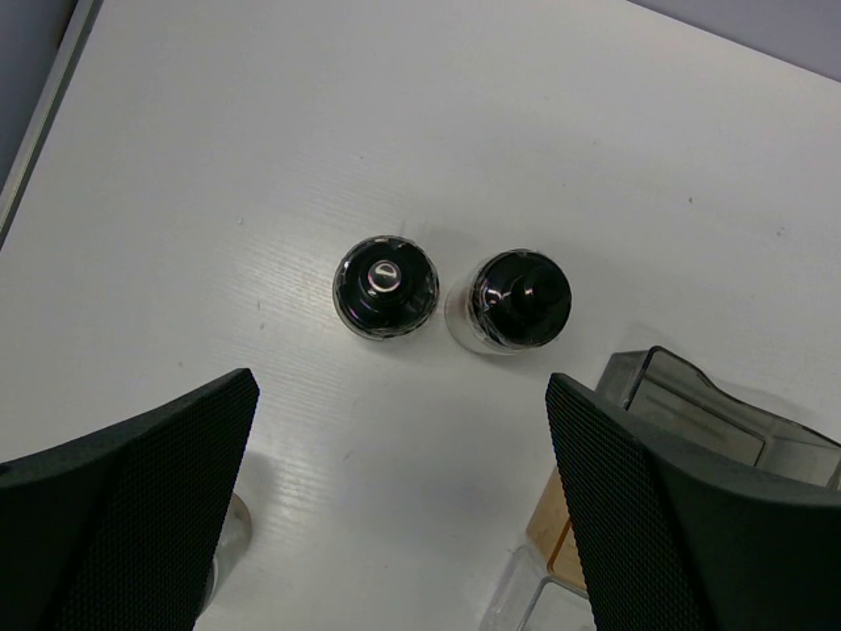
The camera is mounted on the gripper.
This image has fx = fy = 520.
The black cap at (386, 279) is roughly 0.057 m across.
